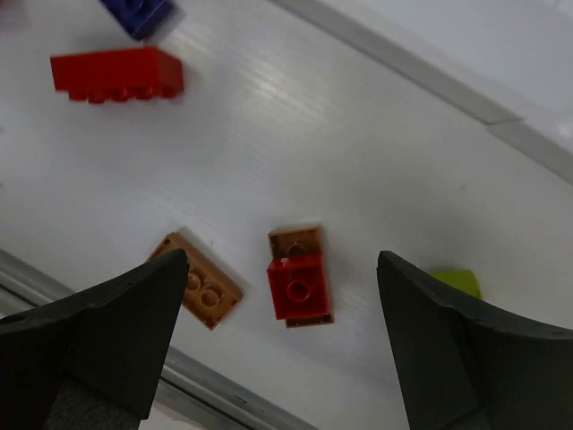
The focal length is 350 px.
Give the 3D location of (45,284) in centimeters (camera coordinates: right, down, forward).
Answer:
(-18.4, 5.3, 25.7)

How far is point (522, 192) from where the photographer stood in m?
0.204

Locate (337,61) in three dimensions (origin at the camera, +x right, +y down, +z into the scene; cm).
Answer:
(2.5, -8.7, 20.3)

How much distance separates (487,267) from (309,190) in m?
0.119

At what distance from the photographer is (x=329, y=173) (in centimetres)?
21.6

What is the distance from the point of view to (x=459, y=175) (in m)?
0.206

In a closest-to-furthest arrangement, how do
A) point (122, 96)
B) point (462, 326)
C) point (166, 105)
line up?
point (462, 326) → point (122, 96) → point (166, 105)

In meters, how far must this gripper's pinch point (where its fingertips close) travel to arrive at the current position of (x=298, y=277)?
0.055

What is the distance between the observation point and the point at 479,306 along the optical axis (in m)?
0.086

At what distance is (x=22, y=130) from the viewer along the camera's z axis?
0.236 metres

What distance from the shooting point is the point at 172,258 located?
0.133 m

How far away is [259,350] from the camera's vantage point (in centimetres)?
24.5

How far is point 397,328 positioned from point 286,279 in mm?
93

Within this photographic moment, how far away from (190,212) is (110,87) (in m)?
0.086

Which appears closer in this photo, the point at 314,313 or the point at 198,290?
the point at 314,313

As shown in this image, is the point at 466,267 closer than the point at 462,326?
No

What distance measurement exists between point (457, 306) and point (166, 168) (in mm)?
196

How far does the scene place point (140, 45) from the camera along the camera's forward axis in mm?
215

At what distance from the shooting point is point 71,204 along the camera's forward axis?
242 mm

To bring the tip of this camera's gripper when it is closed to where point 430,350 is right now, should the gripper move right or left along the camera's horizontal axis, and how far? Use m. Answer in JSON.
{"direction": "right", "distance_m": 0.041}

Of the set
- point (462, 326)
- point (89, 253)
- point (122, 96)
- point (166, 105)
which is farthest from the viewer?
point (89, 253)

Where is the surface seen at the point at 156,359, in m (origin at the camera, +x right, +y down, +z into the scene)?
(-0.047, 0.050, 0.118)

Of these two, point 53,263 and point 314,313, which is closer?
point 314,313

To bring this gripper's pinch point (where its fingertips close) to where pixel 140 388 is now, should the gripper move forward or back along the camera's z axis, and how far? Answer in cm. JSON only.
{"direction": "back", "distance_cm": 4.3}

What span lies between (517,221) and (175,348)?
0.798 ft

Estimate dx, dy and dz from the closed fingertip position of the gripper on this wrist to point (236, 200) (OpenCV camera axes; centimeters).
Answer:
(-3.1, -2.7, 7.7)

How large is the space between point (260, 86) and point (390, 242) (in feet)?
0.407
